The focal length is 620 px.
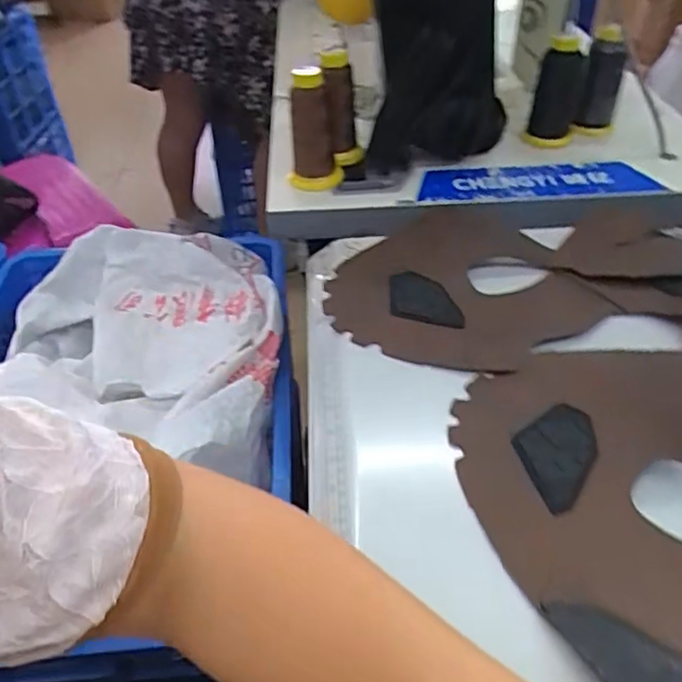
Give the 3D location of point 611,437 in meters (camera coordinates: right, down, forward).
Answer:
(0.188, 0.067, 0.431)

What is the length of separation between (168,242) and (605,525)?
24.96 inches

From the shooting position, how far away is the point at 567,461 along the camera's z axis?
42.7cm

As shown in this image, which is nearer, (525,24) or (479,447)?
(479,447)

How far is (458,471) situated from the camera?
43.6 cm

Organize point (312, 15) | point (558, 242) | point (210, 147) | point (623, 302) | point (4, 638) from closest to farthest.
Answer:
1. point (4, 638)
2. point (623, 302)
3. point (558, 242)
4. point (312, 15)
5. point (210, 147)

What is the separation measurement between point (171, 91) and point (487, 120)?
0.870 metres

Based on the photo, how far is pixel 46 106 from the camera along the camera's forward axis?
5.661 feet

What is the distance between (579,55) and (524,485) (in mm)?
510

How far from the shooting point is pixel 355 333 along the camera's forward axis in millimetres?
531

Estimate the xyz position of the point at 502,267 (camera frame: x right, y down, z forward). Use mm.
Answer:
(153, -70, 589)

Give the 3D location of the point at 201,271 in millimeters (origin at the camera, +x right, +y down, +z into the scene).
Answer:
(-180, -89, 800)

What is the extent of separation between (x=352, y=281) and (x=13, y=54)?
4.906 feet

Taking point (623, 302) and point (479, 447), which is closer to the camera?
point (479, 447)

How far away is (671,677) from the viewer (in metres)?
0.325

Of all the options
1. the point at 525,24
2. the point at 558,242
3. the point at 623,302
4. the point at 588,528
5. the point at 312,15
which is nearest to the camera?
the point at 588,528

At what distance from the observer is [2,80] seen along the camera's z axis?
5.135 feet

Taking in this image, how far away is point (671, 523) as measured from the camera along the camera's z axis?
389 millimetres

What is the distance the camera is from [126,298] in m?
0.814

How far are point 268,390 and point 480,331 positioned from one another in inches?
9.47

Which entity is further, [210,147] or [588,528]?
[210,147]

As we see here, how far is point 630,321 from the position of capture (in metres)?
0.529

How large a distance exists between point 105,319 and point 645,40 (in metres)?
1.630
